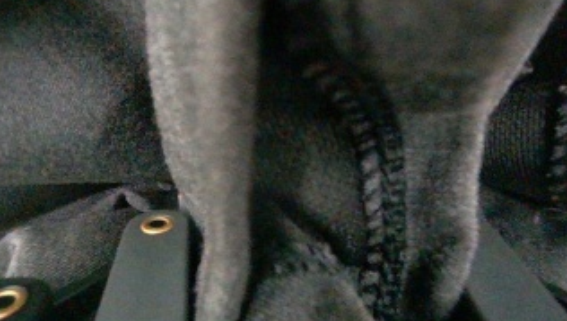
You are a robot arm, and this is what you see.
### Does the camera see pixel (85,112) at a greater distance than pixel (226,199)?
yep

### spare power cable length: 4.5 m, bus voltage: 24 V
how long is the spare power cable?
4.5 m

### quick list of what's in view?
dark cloth, stitched seams, gripper fingers

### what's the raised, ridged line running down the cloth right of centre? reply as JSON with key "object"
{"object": "stitched seam"}

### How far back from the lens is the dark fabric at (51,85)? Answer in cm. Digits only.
9.1

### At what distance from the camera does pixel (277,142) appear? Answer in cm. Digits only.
7.1

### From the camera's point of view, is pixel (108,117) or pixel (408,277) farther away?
pixel (108,117)

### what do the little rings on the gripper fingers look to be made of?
They look like a brass-coloured metal.

